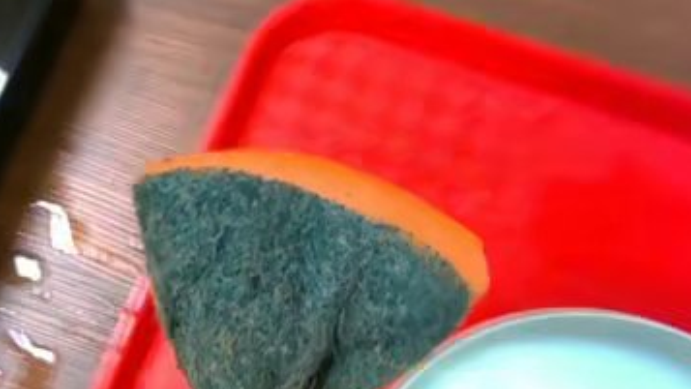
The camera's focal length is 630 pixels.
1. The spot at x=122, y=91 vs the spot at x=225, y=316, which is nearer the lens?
the spot at x=225, y=316
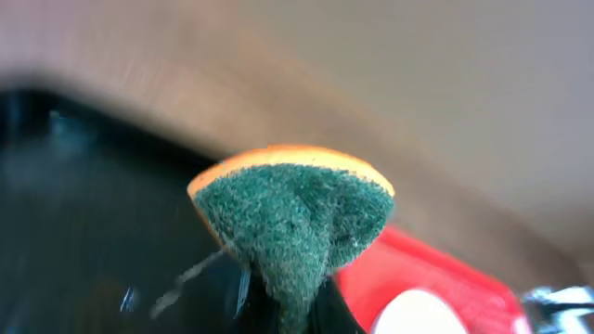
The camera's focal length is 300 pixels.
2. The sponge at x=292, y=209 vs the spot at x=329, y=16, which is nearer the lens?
the sponge at x=292, y=209
